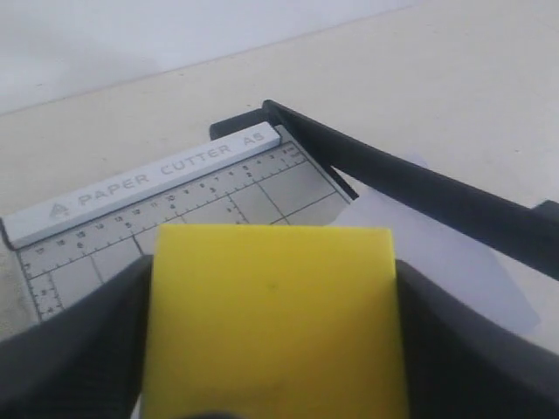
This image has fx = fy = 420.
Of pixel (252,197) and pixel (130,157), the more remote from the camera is pixel (130,157).
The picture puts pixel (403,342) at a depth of 4 in.
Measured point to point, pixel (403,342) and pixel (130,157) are 10 in apart.
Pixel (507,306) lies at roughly 8 in from the camera.
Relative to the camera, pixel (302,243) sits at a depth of 4 in.
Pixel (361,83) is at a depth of 16 in.
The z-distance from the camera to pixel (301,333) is 4 in.
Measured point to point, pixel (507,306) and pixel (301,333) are 6 in apart.
